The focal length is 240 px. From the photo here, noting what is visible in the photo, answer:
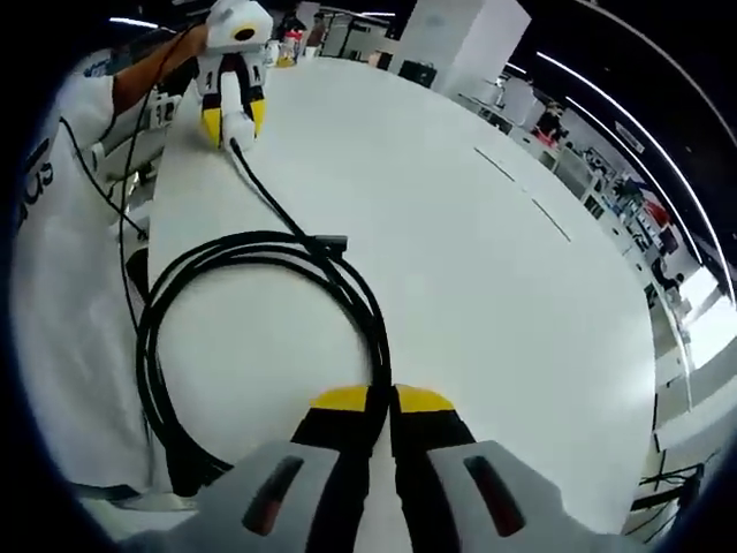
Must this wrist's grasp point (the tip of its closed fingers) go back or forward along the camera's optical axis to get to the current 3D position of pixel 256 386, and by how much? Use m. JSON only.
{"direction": "back", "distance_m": 0.021}

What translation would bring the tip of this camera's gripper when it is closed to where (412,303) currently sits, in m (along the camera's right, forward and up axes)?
(0.010, 0.041, 0.039)

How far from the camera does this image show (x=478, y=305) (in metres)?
0.188

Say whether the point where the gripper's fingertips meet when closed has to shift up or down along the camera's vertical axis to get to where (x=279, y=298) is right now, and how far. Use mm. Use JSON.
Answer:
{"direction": "up", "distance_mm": 44}

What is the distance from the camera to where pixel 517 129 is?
1.760 m

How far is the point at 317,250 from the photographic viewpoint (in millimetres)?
160

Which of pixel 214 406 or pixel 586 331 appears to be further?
pixel 586 331

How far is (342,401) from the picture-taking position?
3.52 inches

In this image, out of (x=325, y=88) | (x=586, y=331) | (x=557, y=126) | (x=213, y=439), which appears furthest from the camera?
(x=557, y=126)

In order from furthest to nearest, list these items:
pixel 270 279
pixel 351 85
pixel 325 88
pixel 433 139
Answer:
pixel 351 85
pixel 325 88
pixel 433 139
pixel 270 279

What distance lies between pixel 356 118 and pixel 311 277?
0.362 m

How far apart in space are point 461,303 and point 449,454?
14.0 cm

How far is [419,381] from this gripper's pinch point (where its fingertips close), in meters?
0.016

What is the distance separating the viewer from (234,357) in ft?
0.364

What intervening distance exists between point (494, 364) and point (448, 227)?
14.1cm

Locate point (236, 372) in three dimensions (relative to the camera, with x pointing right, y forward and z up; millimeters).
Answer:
(-78, 107, -49)

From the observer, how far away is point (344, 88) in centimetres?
52.7

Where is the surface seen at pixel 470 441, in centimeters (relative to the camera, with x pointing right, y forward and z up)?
(2.7, 5.9, -5.0)

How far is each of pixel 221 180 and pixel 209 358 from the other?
171 mm

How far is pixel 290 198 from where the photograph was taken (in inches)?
7.65

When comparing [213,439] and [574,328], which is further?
[574,328]

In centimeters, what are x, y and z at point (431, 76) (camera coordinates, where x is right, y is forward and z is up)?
(57.8, 206.8, 240.3)

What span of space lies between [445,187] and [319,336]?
248 mm

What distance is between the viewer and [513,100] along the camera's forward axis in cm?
167.9

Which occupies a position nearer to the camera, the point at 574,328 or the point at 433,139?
the point at 574,328

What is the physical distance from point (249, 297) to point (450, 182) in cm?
28.6

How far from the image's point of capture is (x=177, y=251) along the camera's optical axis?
0.428 feet
